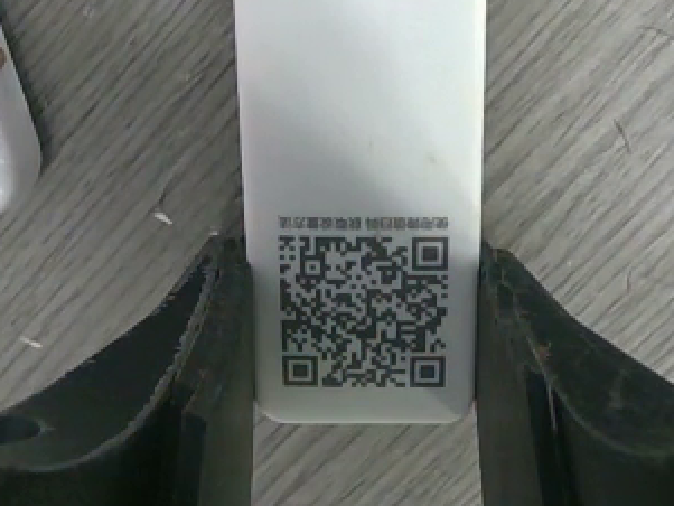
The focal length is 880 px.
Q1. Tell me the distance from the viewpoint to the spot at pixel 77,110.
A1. It's 14.8 centimeters away.

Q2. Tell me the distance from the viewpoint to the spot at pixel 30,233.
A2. It's 15.6 centimeters away.

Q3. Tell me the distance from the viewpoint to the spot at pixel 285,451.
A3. It's 16.8 centimeters away.

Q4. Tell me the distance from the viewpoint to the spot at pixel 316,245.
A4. It's 13.0 centimeters away.

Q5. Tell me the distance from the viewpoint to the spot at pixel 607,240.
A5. It's 15.0 centimeters away.

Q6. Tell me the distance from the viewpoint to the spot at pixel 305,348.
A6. It's 13.5 centimeters away.

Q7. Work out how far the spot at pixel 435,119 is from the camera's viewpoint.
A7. Maybe 12.2 centimeters.

